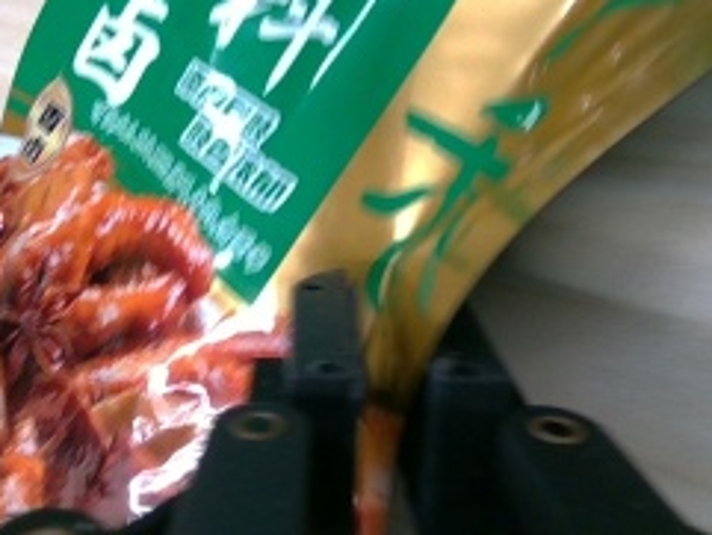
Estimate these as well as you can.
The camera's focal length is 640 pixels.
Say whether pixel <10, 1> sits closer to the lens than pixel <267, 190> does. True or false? False
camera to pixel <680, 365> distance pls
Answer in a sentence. The scene depth at pixel <680, 365> is 3.9 inches.
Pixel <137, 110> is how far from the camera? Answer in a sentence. The depth of pixel <137, 110> is 4.5 inches.
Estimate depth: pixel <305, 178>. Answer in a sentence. Seen from the camera, pixel <305, 178> lies at a depth of 3.8 inches.
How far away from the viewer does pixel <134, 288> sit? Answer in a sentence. Relative to the camera, pixel <134, 288> sits at a depth of 4.2 inches.
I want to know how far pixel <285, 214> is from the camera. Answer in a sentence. Pixel <285, 214> lies at roughly 3.8 inches from the camera.
